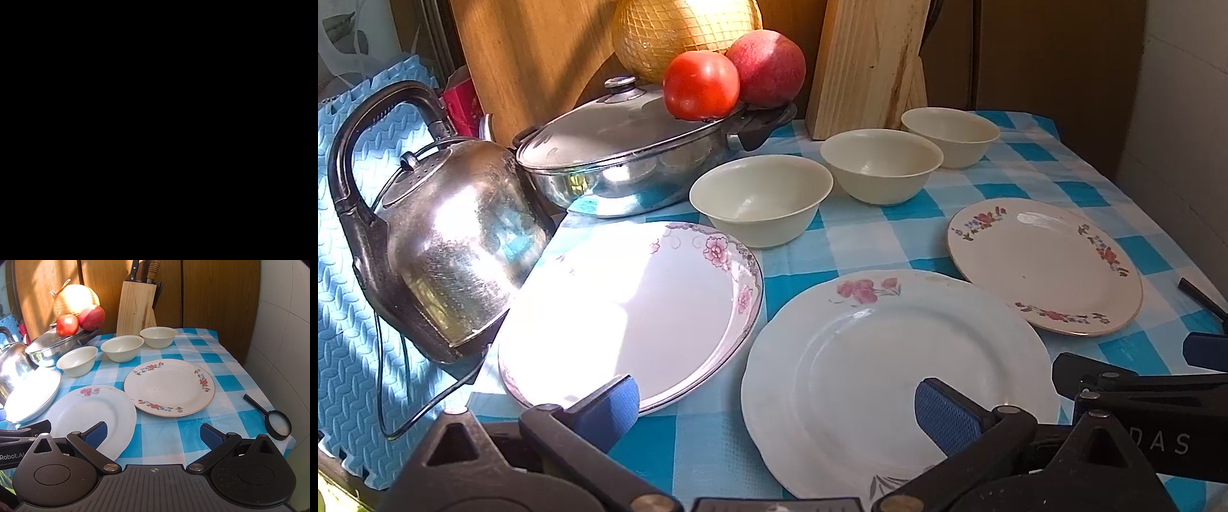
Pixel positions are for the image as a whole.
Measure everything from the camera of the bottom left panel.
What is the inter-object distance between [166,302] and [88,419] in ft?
1.62

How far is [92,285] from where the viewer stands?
401 millimetres

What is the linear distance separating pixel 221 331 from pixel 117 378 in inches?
20.26

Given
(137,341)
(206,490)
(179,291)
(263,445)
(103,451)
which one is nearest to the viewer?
(206,490)

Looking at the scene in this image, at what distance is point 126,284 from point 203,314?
1.072 feet

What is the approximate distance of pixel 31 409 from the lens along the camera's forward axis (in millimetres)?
244

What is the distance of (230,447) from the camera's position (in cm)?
6.9

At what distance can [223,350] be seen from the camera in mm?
422

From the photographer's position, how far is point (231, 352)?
2.082 ft

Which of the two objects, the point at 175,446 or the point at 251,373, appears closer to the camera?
the point at 175,446

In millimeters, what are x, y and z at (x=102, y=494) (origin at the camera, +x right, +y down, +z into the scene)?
(-18, 36, 39)

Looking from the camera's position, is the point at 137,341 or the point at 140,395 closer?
the point at 140,395

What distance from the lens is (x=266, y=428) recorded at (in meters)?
0.19

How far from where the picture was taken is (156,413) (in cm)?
21.7

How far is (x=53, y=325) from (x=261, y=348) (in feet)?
2.84

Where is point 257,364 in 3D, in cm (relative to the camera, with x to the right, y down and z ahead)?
(50.7, -13.2, 57.3)

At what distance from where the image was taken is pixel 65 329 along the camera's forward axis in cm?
30.8

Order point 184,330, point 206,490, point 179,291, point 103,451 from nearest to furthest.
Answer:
1. point 206,490
2. point 103,451
3. point 179,291
4. point 184,330

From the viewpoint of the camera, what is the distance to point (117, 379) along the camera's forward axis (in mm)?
312

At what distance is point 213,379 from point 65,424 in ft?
1.02

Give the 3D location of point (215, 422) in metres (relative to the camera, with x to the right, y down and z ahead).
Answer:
(0.098, 0.050, 0.218)

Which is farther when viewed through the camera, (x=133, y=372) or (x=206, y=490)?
(x=133, y=372)

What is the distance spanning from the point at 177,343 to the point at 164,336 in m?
0.05
